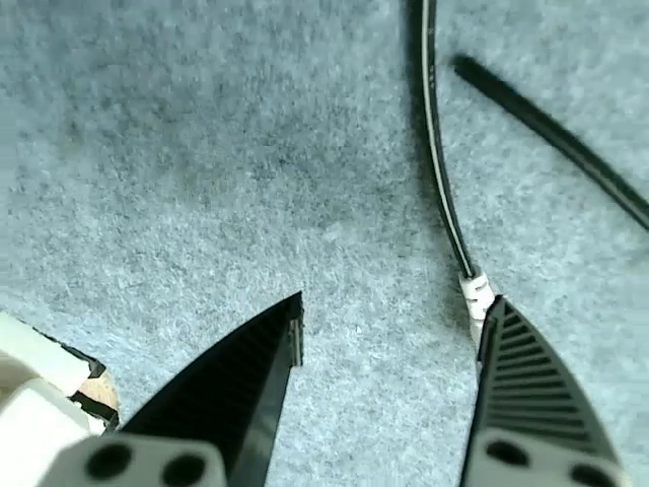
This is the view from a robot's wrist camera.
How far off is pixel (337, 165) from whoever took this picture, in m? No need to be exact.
0.13 m.
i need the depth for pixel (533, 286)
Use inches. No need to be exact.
6 in.
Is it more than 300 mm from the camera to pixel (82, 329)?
No.
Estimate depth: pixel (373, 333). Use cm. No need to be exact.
17 cm.
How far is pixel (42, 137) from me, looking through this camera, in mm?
153 mm.
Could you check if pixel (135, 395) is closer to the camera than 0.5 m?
Yes.
